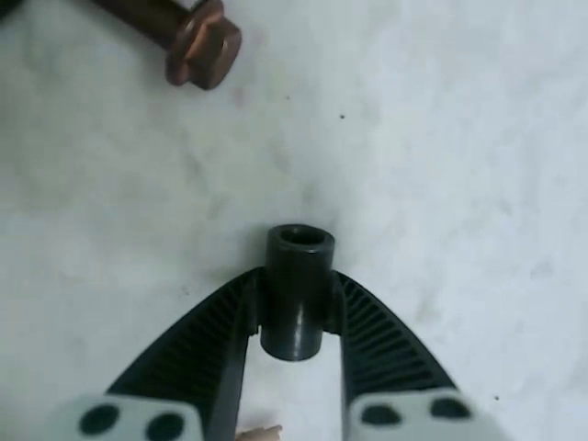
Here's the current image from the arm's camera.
Of the point at <412, 328> and the black sleeve at <296, 293>, the one with the larger depth is the point at <412, 328>.
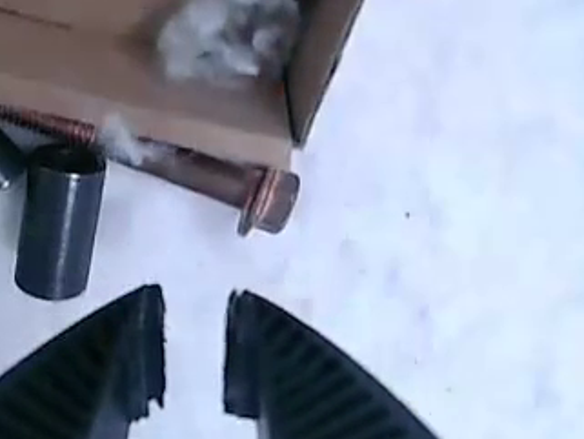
Of the white counter at <561, 124> and the point at <204, 91>, the one with the larger depth is the white counter at <561, 124>.
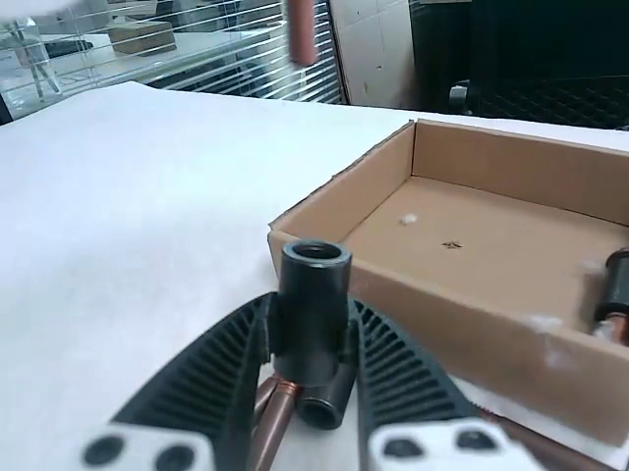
Of the point at <404, 209> and the black sleeve at <316, 294>, the one with the larger depth is the point at <404, 209>.
